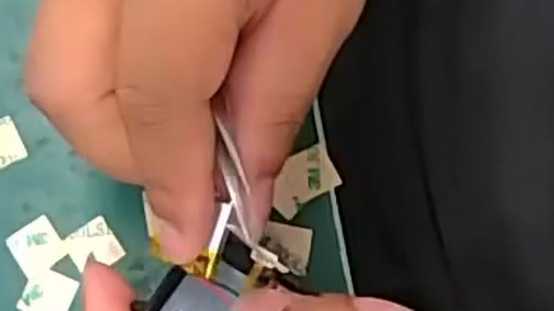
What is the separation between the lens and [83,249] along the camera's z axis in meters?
0.26

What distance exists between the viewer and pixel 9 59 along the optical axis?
0.904ft

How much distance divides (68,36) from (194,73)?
32 millimetres

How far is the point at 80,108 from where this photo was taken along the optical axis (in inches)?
7.71

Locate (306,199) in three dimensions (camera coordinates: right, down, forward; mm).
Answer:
(9, 14, 275)

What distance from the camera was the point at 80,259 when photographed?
261mm

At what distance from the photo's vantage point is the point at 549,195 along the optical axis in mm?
255

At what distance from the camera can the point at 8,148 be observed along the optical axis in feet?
0.88

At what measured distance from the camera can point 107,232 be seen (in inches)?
10.43

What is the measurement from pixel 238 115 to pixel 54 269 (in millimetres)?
91

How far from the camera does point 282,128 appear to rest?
212mm

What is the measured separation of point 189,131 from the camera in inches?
7.42

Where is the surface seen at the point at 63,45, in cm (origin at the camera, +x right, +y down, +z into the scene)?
(-4.9, -2.6, 19.1)

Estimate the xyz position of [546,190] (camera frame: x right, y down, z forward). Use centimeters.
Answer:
(7.5, 1.0, 25.5)
